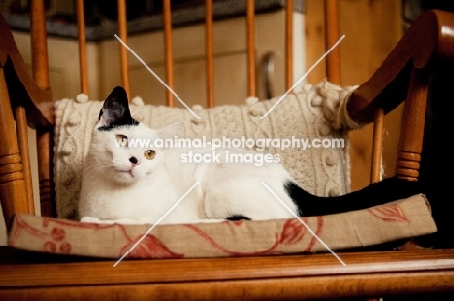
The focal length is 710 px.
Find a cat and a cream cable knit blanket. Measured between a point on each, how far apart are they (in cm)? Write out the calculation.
Cat: at (215, 189), depth ≈ 95.1 cm
Cream cable knit blanket: at (221, 122), depth ≈ 114.5 cm
Gap across the image ≈ 9.8 cm
Depth gap = 114.5 - 95.1 = 19.4 cm
Distance = √(gap across the image² + depth gap²) = √(9.8² + 19.4²) = 21.7 cm
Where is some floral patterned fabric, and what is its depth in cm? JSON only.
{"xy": [224, 233], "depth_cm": 74.1}
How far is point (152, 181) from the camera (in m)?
0.98
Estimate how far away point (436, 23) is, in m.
0.79
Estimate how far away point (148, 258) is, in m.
0.73
